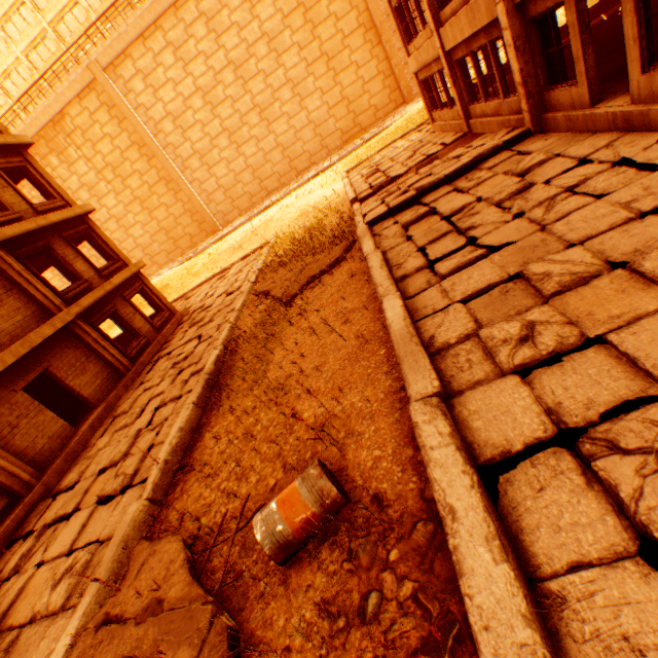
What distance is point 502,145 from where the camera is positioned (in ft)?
29.2

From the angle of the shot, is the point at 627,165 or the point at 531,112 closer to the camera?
the point at 627,165

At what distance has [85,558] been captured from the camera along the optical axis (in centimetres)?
565

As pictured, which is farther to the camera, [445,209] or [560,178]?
[445,209]

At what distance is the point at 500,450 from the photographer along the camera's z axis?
2867mm

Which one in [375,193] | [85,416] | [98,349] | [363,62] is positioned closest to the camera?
[85,416]

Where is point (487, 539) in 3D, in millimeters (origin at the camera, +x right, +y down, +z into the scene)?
(1099, 1454, 2275)

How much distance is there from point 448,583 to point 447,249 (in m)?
5.36

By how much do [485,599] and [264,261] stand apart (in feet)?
53.4

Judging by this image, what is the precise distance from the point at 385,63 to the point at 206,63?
17125mm

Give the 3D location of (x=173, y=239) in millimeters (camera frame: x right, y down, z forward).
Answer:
(-18982, -10963, 40094)

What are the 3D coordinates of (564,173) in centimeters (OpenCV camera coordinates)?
(444, -293, 620)

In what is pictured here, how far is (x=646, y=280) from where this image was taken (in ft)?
11.1

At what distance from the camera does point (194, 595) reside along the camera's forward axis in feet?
11.2

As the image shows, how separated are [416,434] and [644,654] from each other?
1.85 metres

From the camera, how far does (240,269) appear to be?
18.9 m

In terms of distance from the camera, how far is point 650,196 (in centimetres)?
435

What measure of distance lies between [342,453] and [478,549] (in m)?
2.05

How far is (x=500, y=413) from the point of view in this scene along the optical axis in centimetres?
312

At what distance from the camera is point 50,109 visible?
33.2 metres

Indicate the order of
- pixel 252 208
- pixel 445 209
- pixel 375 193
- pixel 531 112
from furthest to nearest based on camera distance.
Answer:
pixel 252 208 → pixel 375 193 → pixel 531 112 → pixel 445 209

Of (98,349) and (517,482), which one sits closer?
(517,482)

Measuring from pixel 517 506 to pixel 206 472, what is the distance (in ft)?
16.9
